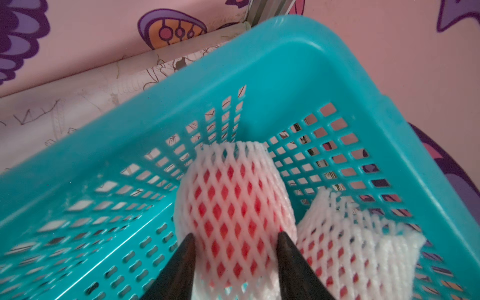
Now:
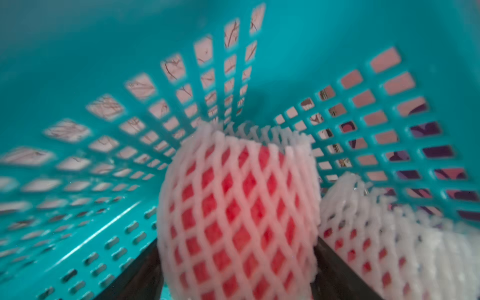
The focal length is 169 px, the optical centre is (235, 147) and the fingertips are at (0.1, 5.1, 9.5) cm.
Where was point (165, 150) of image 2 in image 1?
[172, 171]
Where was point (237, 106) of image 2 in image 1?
[232, 131]
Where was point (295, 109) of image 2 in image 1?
[276, 138]
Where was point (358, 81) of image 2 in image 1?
[314, 121]
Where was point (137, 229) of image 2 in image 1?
[150, 244]
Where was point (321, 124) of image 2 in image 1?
[295, 149]
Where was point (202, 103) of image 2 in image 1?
[204, 132]
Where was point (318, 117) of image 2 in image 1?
[292, 144]
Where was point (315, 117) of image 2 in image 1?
[290, 144]
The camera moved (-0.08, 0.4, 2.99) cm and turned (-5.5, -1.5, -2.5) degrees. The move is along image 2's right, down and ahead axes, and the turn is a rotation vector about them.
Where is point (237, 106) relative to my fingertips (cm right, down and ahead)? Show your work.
Match in image 1: (232, 131)
Lens distortion: small, but non-square pixels can throw off triangulation
Estimated depth ≈ 11.0 cm
Right of the camera ≈ 0.1 cm
Down from the camera ≈ -2.5 cm
Offset = (right, down, depth) − fingertips = (0.1, -2.5, 11.0) − (0.1, 5.1, 9.5) = (0.0, -7.6, 1.5) cm
Between the fingers? no
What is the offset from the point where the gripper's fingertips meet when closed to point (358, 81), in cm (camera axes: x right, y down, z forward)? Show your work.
Match in image 1: (314, 121)
Lens distortion: small
Corrected for the turn = (314, 121) rotated by (5.5, 1.5, 2.5) degrees = (322, 107)
Shift in x = 322 − 358 = -36 px
Pixels from centre = 322 − 235 = 87 px
Depth = (focal length × move right − pixels from centre × move ahead) ÷ shift = (169 × (-0.08) − 87 × 2.99) ÷ (-36) = (-13.52 − 260.13) ÷ (-36) = -273.65 ÷ (-36) = 7.6 cm
Right of the camera ≈ 5.5 cm
Down from the camera ≈ -2.8 cm
Offset = (right, down, depth) − fingertips = (5.5, -2.8, 7.6) − (0.1, 5.1, 9.5) = (5.4, -7.9, -1.9) cm
Between the fingers? no
